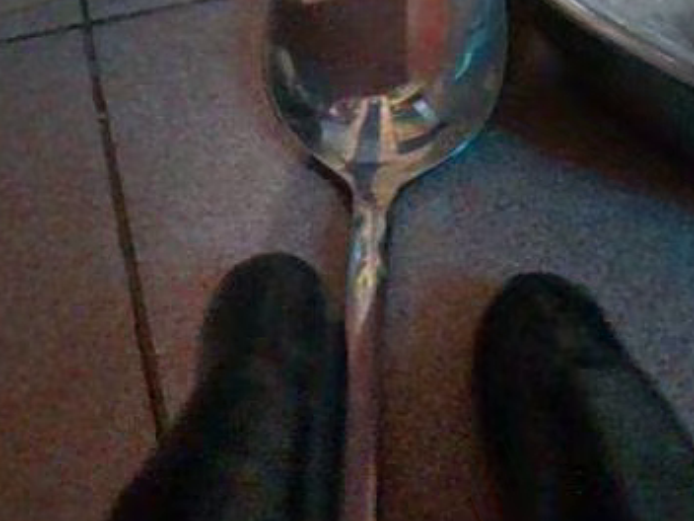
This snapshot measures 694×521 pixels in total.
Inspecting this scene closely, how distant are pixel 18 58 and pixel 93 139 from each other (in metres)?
0.028

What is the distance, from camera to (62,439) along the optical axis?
104 mm

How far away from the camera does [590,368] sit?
0.078 m

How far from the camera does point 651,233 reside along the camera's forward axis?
0.119 meters

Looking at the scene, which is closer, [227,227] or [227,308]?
[227,308]

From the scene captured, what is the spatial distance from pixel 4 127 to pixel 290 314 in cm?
7.5

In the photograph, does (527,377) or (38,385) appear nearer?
(527,377)

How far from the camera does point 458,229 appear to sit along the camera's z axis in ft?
0.397

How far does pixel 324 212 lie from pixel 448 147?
0.072 ft

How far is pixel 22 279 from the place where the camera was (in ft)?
0.391

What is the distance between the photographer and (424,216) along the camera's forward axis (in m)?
0.123

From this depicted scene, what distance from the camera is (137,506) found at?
61mm

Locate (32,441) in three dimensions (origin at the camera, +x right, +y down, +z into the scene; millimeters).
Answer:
(-41, 24, 104)

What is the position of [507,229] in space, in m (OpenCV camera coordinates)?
(0.024, -0.005, 0.120)

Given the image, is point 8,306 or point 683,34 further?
point 683,34

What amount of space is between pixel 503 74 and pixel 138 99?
6.3 cm

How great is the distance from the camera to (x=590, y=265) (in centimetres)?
11.6

